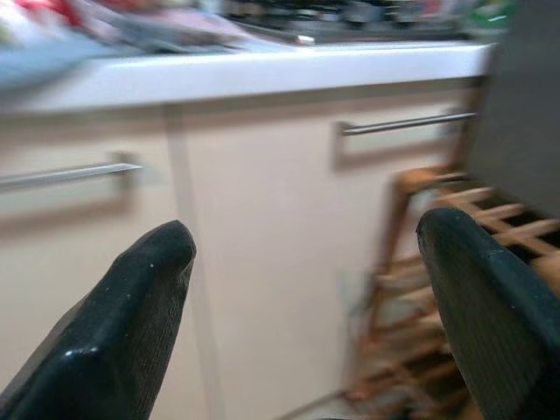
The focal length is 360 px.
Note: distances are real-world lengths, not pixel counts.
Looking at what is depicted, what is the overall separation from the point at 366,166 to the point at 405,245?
0.172m

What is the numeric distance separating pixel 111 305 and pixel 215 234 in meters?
0.379

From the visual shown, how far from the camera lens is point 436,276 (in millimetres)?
93

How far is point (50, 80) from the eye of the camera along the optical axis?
272 mm

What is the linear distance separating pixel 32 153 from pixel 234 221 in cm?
21.6

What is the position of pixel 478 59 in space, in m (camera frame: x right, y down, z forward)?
(0.239, -0.186, 0.431)

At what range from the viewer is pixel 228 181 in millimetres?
407

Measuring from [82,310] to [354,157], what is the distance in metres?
0.438

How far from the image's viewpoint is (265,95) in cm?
37.3

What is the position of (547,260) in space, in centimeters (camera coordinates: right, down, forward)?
(26.4, 4.7, 35.4)

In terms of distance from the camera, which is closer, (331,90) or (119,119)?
(119,119)

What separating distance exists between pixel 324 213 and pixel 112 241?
269mm

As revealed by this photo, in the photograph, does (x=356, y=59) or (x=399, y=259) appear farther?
(x=399, y=259)

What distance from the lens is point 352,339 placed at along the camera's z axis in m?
0.765

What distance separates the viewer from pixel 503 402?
0.067 metres

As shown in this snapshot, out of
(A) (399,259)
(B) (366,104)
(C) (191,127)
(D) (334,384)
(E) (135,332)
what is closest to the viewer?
(E) (135,332)

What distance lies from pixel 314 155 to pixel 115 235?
0.244 meters

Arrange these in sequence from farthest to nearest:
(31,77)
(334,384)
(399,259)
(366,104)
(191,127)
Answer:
(334,384)
(399,259)
(366,104)
(191,127)
(31,77)

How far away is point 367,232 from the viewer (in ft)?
1.845

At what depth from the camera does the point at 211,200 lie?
1.343 feet

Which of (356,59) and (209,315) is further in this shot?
(209,315)

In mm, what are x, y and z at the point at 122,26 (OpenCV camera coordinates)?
(-139, -161, 307)

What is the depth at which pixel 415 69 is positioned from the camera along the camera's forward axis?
44.0 centimetres
